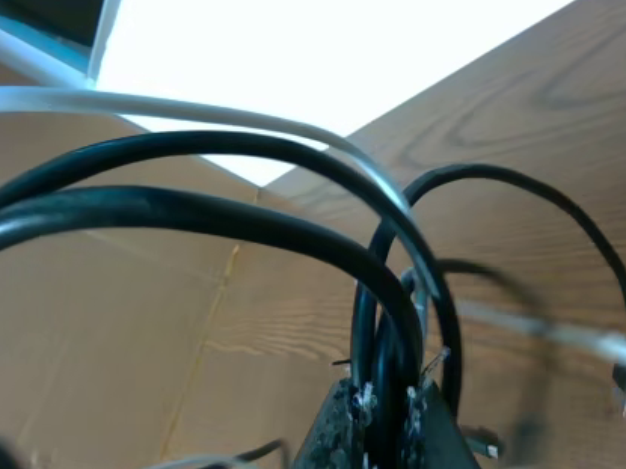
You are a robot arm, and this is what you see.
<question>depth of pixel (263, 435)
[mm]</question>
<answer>around 602 millimeters</answer>
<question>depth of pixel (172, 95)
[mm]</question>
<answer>around 844 millimeters</answer>
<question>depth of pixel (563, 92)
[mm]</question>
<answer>around 397 millimeters</answer>
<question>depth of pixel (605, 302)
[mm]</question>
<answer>around 287 millimeters</answer>
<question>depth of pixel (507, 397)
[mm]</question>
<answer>around 321 millimeters</answer>
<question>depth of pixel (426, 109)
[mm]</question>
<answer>around 592 millimeters</answer>
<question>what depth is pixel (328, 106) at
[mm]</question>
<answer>around 723 millimeters</answer>
